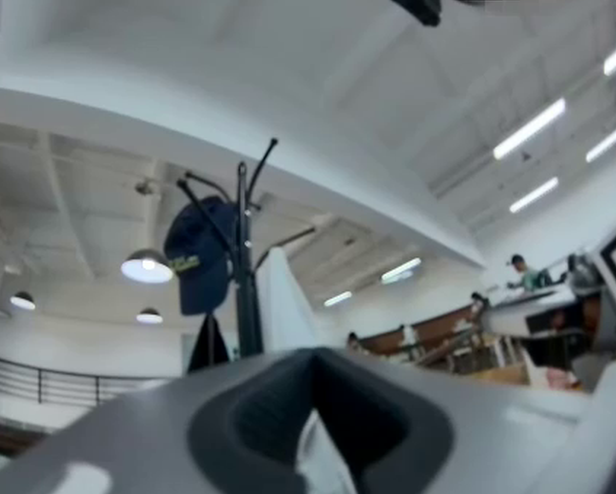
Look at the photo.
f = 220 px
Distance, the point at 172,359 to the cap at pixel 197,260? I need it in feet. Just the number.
19.2

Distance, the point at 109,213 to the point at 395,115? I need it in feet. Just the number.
15.4

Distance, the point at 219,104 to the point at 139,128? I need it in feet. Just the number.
2.0

